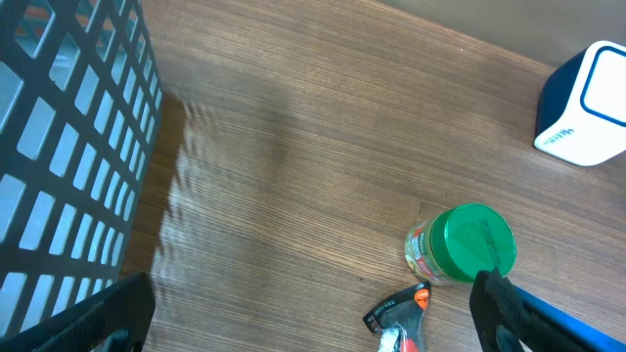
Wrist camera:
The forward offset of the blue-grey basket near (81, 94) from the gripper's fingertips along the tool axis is 101 millimetres.
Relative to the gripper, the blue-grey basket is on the left.
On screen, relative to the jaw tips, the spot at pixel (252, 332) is lower.
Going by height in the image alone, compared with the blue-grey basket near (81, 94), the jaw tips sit lower.
